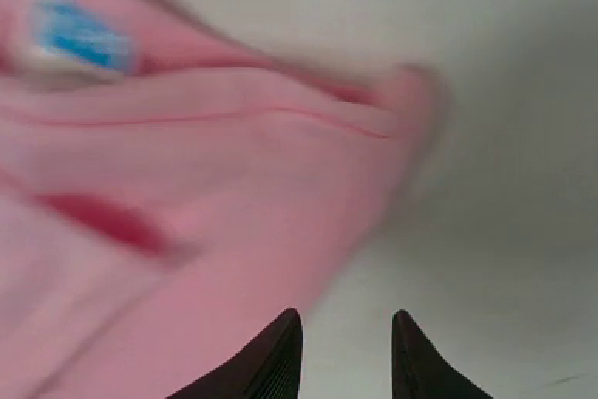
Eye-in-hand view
Could you check whether the pink fabric at (108, 232) is right or left of the gripper in this image?
(a) left
(b) right
(a)
Left or right in the image: which way should the small blue label at (78, 36) be moved to line up with the gripper?
(a) right
(b) left
(a)
Should the small blue label at (78, 36) go down or up in the frame in order to reach the pink fabric at (108, 232)?
(a) up
(b) down
(b)
